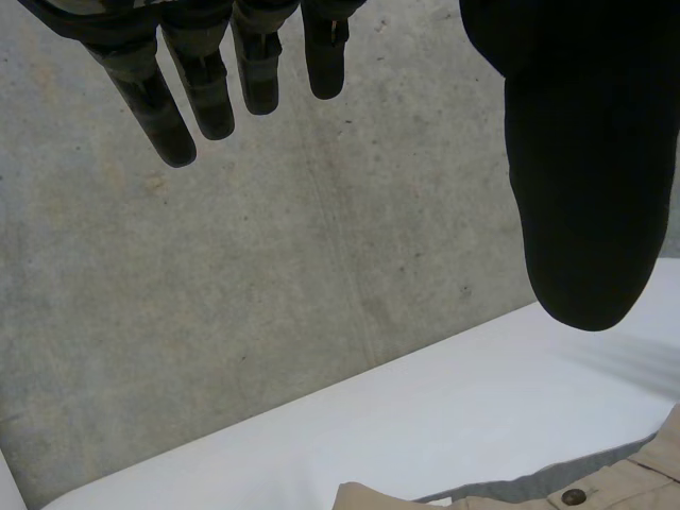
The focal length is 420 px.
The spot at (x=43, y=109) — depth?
The depth is 58.9 centimetres.
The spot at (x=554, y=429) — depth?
The depth is 44.0 centimetres.
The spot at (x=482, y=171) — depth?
The depth is 78.1 centimetres.
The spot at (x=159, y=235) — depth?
The depth is 64.0 centimetres.
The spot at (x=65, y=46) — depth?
The depth is 59.2 centimetres.
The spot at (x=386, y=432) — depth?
The depth is 53.1 centimetres.
